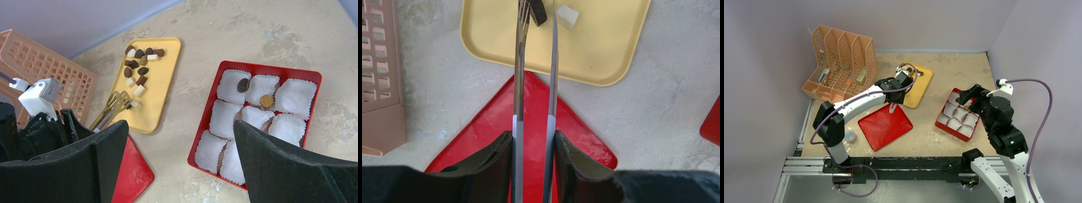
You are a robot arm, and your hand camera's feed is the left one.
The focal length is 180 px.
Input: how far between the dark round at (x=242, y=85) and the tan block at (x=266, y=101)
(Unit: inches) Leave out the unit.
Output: 2.6
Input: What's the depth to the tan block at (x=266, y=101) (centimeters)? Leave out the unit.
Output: 39.3
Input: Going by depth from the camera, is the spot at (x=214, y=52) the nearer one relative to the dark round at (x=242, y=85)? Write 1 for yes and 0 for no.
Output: 0
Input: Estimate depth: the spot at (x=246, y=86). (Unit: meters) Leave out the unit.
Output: 0.426
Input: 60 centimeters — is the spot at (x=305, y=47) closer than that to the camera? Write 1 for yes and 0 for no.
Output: 1
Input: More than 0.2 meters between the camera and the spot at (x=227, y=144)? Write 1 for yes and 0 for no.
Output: 1
